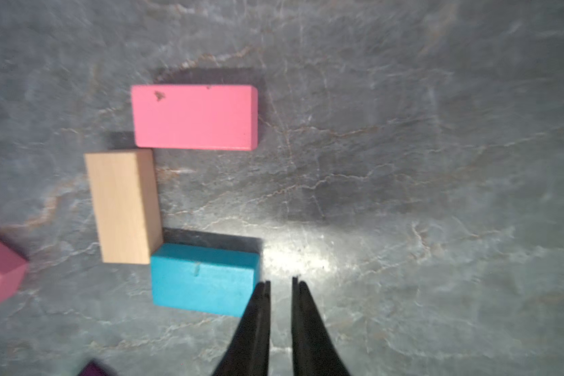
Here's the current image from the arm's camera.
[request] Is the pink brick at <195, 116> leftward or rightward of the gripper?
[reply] Left, no doubt.
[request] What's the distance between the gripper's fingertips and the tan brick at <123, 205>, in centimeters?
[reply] 9.4 centimeters away.
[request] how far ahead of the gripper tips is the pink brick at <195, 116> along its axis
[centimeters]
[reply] Something like 4.6 centimeters.
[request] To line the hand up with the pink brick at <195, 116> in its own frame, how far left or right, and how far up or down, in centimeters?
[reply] Go 4.0 centimeters left and 6.0 centimeters up.
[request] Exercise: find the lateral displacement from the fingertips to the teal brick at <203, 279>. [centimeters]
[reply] 4.1 centimeters left, roughly.
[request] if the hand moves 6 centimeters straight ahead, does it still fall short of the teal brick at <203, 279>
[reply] No.
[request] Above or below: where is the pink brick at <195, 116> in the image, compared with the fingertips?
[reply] The pink brick at <195, 116> appears above the fingertips in the image.
